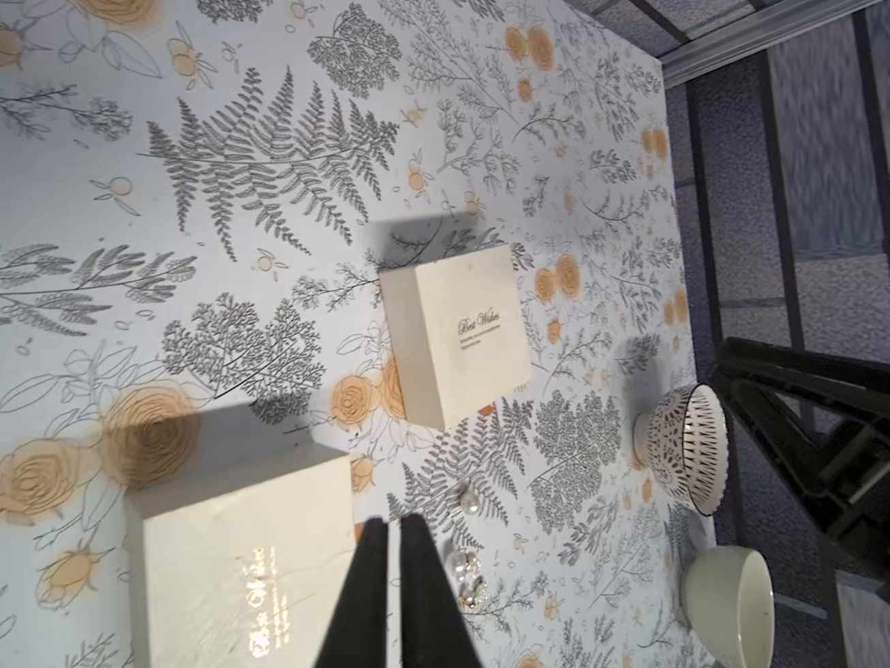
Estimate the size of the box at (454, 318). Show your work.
Physical span ≈ 9.0 cm
Opposite edges: (443, 259), (474, 412)
Apparent span = √((474 − 443)² + (412 − 259)²) = 156 px
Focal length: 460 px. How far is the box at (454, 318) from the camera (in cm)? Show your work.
Distance from the camera = focal length × physical span / apparent span = 460 × 9.0 / 156 = 26.5 cm
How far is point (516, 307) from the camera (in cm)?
31.9
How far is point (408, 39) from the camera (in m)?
0.329
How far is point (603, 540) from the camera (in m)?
0.422
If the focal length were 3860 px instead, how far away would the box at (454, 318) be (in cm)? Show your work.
Distance from the camera = focal length × physical span / apparent span = 3860 × 9.0 / 156 = 222.7 cm
